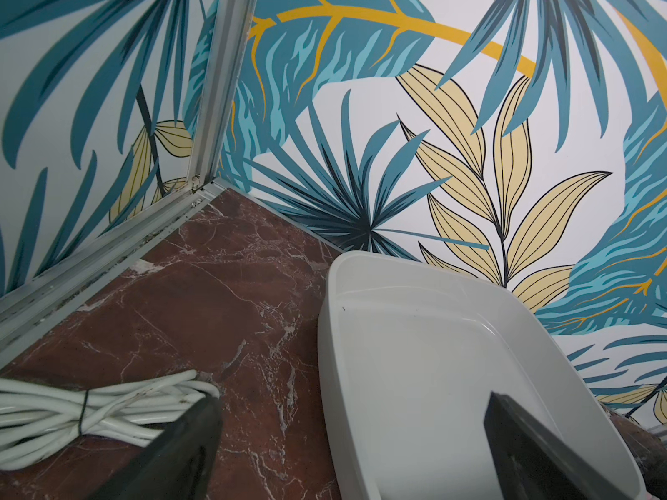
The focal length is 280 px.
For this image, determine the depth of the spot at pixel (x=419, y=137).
43.4 cm.
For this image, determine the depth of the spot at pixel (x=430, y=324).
49.0 cm.
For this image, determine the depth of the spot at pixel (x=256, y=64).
43.3 cm.
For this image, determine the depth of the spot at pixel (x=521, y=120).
39.2 cm.
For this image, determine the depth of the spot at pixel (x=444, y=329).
49.8 cm.
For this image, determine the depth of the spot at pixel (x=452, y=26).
35.6 cm.
